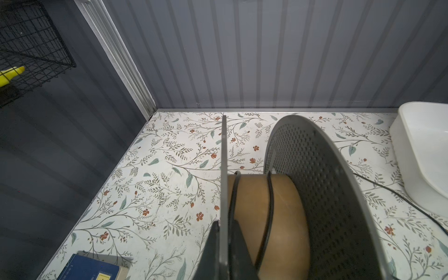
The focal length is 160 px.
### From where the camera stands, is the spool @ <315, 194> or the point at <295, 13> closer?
spool @ <315, 194>

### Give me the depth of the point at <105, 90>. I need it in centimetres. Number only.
47.5

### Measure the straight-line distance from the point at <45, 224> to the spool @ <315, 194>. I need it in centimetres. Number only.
54.2

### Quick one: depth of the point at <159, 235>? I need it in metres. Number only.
0.320

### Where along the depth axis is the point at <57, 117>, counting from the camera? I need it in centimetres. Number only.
36.6

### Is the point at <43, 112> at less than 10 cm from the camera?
no

